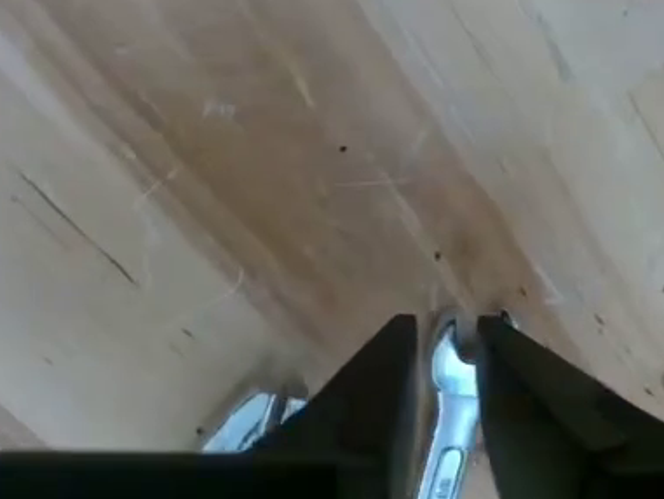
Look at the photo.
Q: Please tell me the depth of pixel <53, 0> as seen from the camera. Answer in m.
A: 0.096 m
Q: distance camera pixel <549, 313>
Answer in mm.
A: 125 mm
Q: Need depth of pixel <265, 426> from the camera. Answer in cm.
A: 11.8 cm
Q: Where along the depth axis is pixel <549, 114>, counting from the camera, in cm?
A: 11.2 cm
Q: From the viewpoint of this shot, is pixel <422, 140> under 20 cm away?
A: Yes
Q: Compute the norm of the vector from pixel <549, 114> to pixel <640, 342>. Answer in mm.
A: 62 mm
